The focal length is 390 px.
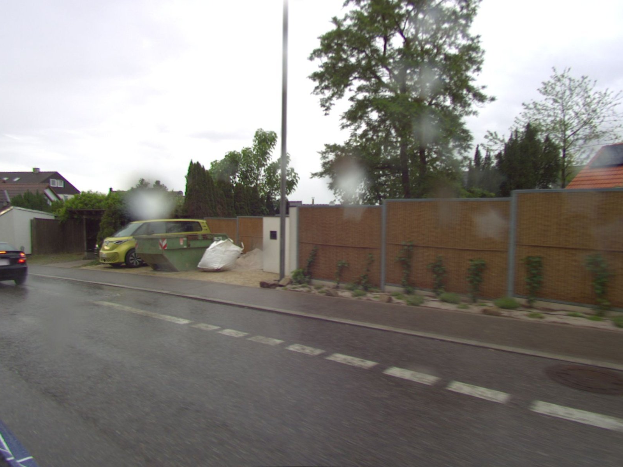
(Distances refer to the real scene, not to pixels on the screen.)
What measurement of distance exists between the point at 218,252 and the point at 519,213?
30.1ft

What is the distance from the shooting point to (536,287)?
6.57 m

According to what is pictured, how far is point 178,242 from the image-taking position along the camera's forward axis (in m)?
13.2

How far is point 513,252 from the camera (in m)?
6.78

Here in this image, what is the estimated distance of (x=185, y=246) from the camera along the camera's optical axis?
13.4 metres

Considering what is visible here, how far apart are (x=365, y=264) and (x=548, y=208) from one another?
12.0 ft

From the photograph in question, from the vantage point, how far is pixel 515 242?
22.1 feet

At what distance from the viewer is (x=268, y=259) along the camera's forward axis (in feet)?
41.8

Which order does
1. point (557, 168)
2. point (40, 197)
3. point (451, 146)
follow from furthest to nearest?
point (40, 197) > point (557, 168) > point (451, 146)

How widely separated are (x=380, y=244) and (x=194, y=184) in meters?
16.6

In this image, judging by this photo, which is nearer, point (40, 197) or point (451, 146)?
point (451, 146)

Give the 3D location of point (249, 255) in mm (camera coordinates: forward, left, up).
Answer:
(14485, 2328, -803)

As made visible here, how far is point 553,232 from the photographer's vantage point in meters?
6.42

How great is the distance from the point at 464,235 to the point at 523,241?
0.97m

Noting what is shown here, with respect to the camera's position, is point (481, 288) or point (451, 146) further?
point (451, 146)

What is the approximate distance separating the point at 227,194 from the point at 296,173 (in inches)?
273

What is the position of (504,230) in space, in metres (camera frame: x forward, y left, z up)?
(6.86, -3.35, 0.05)

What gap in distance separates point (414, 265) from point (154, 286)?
6.42 metres

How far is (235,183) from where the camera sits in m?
26.6

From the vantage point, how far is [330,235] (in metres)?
9.30

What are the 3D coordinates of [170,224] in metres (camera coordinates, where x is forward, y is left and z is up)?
(12.86, 4.72, 0.30)

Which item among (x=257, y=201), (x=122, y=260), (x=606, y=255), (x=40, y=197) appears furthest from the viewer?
(x=40, y=197)

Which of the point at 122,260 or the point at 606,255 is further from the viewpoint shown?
the point at 122,260
